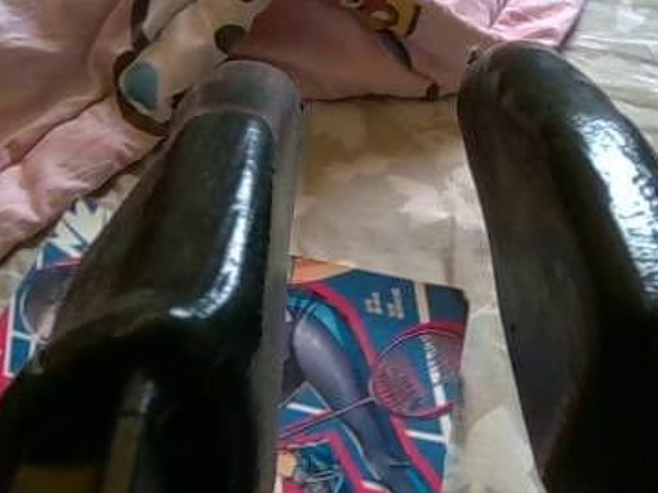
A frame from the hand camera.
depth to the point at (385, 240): 15.0 inches
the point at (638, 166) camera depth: 2.7 inches
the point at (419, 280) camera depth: 14.5 inches
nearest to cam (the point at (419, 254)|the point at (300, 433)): The point at (300, 433)
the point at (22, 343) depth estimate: 12.6 inches
